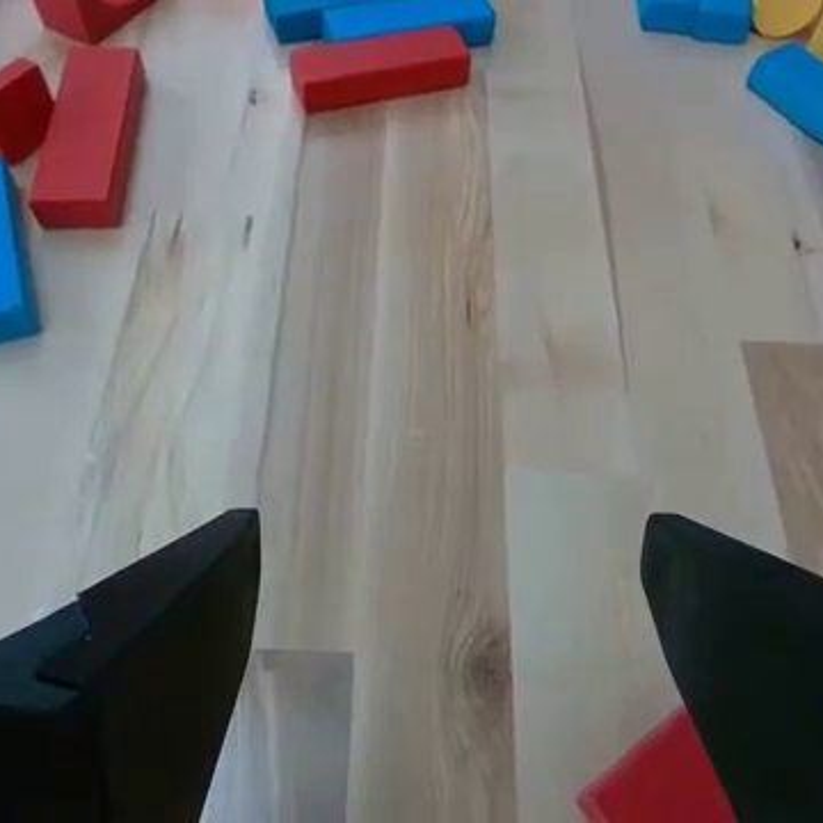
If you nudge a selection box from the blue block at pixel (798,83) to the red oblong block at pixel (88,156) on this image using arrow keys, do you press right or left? left
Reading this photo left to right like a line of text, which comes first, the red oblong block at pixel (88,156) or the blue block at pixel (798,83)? the red oblong block
